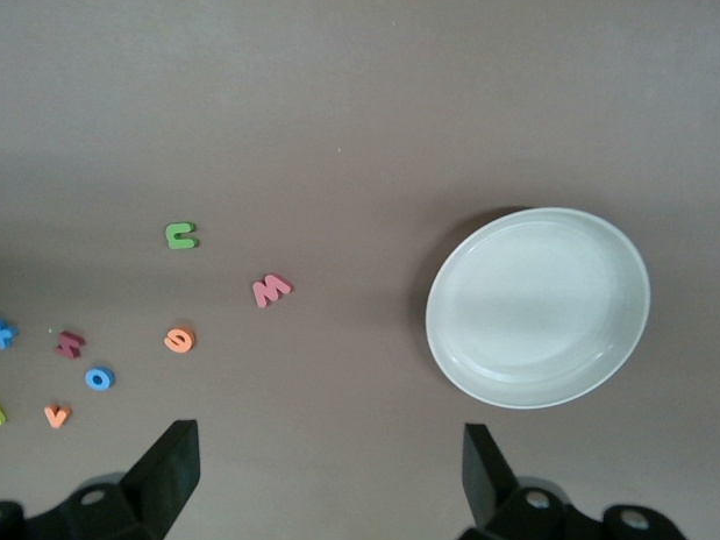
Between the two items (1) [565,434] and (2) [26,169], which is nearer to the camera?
(2) [26,169]

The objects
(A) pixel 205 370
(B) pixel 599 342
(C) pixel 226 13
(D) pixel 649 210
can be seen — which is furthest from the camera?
(A) pixel 205 370

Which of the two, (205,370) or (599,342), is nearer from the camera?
(599,342)

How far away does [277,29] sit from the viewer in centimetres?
35.4

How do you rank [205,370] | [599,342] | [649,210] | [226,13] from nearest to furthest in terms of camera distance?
[226,13]
[649,210]
[599,342]
[205,370]

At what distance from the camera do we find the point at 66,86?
14.72 inches

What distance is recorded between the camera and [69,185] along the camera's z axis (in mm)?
402

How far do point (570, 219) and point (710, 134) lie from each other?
0.13 m

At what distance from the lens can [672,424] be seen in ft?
1.52

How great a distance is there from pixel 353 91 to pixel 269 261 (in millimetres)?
167

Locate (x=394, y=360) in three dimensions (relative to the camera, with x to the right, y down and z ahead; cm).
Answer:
(3.5, 9.0, 45.0)

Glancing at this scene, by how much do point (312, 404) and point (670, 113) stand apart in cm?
42.1

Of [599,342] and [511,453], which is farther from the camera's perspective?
[511,453]

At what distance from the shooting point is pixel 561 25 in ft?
1.13

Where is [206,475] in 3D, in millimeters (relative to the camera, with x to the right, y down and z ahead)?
(-174, 233, 509)

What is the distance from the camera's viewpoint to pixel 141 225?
412 millimetres

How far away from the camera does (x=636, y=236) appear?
1.308ft

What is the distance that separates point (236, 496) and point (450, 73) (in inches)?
19.56

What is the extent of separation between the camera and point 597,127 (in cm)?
37.0

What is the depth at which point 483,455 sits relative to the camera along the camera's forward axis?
0.12 metres

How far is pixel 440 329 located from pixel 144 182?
29.8cm

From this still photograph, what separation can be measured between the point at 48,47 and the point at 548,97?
408 millimetres

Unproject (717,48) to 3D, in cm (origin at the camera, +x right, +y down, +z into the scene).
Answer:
(28.0, -17.4, 34.7)
